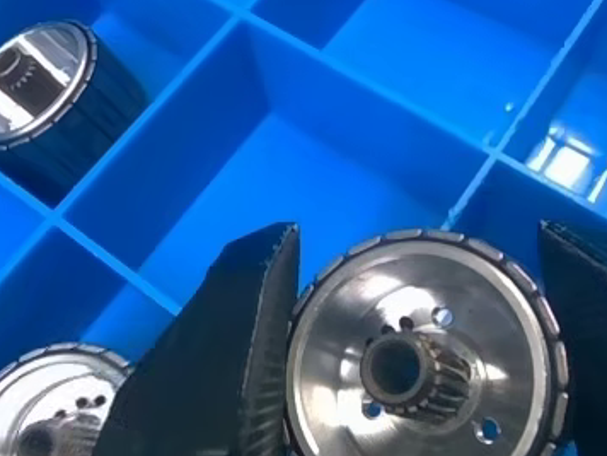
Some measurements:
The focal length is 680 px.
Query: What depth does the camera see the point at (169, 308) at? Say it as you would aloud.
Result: Eleven centimetres.
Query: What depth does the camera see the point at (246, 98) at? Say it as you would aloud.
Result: Fourteen centimetres.
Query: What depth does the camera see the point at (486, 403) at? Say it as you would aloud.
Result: Nine centimetres.
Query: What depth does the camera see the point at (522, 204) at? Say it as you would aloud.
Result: Twelve centimetres.
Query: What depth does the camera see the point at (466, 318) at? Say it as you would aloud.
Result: Nine centimetres.
